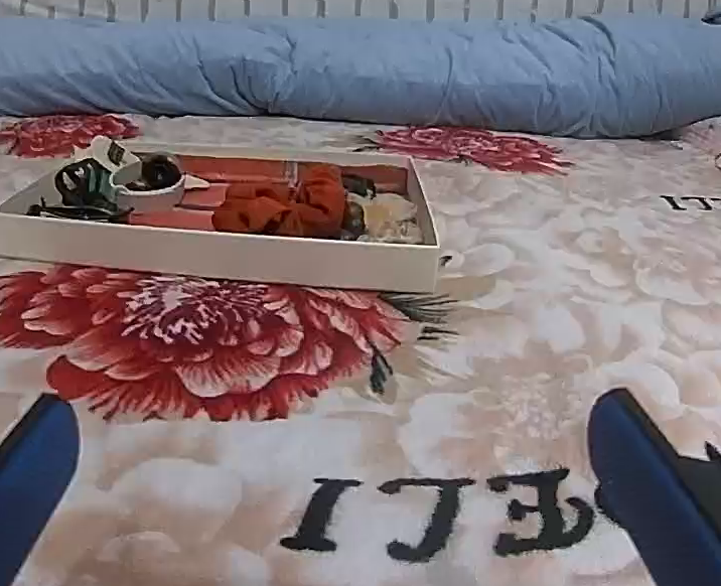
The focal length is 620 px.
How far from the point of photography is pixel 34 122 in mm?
837

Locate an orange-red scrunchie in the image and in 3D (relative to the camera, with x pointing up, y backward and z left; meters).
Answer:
[299,201], at (0.065, -0.438, 0.043)

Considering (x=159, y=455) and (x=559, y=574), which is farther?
(x=159, y=455)

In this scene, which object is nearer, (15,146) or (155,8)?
(15,146)

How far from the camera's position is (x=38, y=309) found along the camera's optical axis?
1.145ft

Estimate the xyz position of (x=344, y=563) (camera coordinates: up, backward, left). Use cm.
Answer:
(-9.6, -20.5, 0.5)

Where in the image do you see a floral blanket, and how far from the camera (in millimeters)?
[531,357], 341 millimeters

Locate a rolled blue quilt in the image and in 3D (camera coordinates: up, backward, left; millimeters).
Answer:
(329, 76), at (328, -901, 45)

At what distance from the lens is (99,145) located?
53.6cm

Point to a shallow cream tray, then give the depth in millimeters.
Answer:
[208, 249], 403 millimeters

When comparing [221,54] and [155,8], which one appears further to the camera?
[155,8]

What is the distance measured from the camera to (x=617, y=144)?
0.910 meters

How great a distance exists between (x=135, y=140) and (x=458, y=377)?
620 mm

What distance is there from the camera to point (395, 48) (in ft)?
3.067

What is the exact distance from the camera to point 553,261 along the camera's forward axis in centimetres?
45.8

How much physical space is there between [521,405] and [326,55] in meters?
0.753

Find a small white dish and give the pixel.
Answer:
(153, 181)

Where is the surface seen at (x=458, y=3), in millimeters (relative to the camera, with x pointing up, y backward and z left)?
(632, -1254, -224)

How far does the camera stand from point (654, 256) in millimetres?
475

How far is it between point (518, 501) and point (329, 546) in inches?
3.07

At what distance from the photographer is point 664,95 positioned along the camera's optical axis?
87.6 cm

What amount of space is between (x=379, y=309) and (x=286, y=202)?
10.6 centimetres
